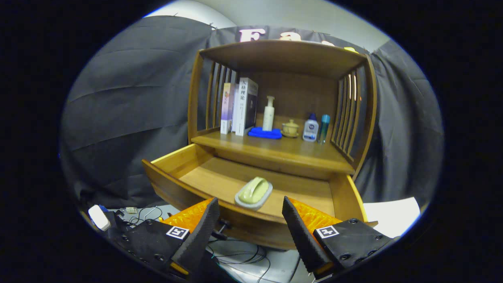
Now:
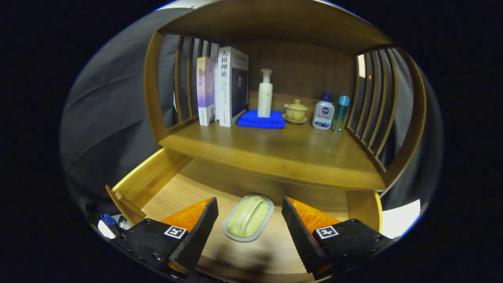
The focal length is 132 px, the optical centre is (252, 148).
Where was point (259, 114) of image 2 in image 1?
[264, 129]
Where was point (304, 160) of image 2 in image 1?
[292, 153]
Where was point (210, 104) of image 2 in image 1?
[230, 118]
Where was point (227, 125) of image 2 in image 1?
[241, 134]
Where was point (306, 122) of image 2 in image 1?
[298, 136]
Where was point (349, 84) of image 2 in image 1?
[332, 107]
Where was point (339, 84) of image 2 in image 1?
[324, 107]
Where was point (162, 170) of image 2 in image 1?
[189, 159]
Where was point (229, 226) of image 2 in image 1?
[240, 195]
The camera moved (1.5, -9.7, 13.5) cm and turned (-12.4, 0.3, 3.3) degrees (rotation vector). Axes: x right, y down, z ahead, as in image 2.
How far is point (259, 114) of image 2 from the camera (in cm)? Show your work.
Same point in image 1: (264, 129)
Lens distortion: too large to triangulate
Depth by eye ≈ 40.7 cm
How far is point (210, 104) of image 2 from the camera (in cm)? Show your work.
Same point in image 1: (230, 118)
Lens distortion: too large to triangulate
Depth by eye ≈ 34.8 cm
